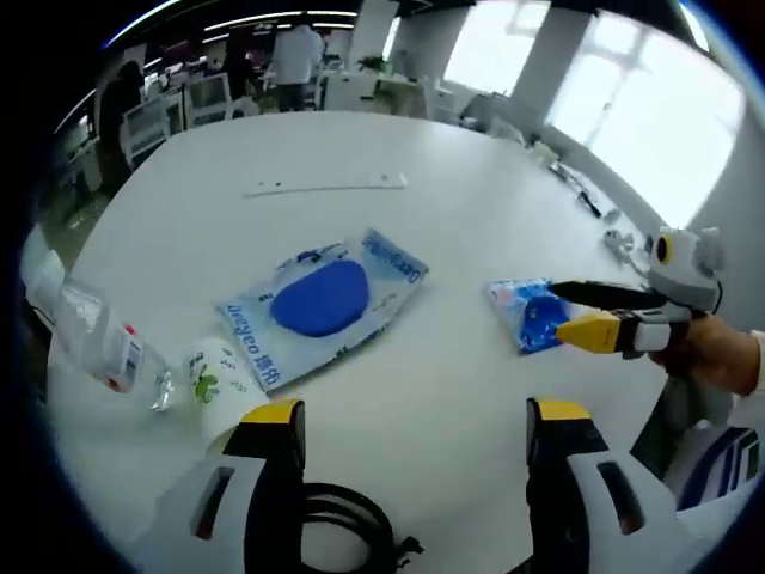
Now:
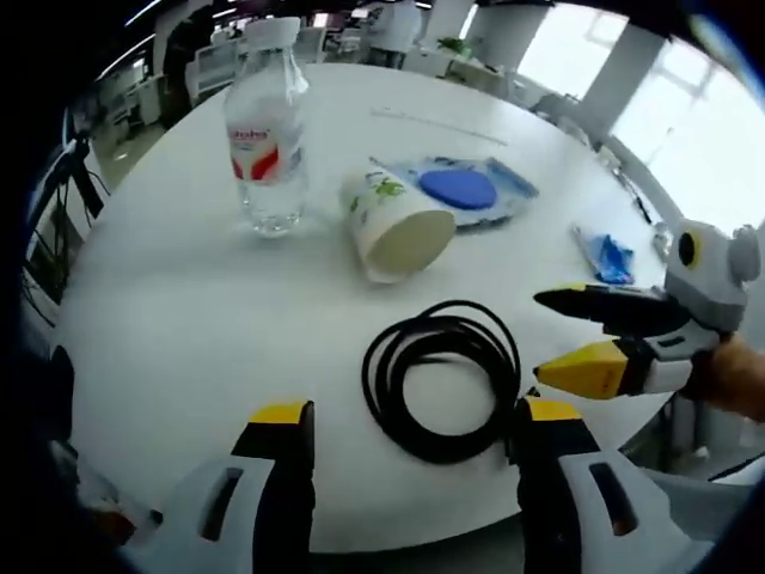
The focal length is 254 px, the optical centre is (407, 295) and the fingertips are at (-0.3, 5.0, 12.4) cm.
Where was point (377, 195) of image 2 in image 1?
[196, 397]
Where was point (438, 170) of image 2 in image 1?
[297, 280]
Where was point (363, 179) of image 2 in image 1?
[189, 367]
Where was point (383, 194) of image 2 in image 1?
[199, 398]
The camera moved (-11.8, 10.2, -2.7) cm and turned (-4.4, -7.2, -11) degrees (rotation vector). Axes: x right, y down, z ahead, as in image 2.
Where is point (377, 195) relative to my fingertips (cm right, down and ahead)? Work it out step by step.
In image 1: (196, 397)
Lens distortion: too large to triangulate
Depth ≈ 16.5 cm
Right of the camera ≈ -2.1 cm
Down from the camera ≈ -6.9 cm
From the fingertips = (right, down, depth) - fingertips = (-2.1, -6.9, 16.5) - (-0.3, 5.0, 12.4) = (-1.8, -11.9, 4.1) cm
Would closing now pinch that exact spot? no
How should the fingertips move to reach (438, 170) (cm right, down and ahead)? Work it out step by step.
In image 1: (297, 280)
Lens distortion: too large to triangulate
Depth ≈ 28.8 cm
Right of the camera ≈ 3.8 cm
Down from the camera ≈ -15.5 cm
From the fingertips = (right, down, depth) - fingertips = (3.8, -15.5, 28.8) - (-0.3, 5.0, 12.4) = (4.1, -20.5, 16.4) cm
Would closing now pinch that exact spot? no
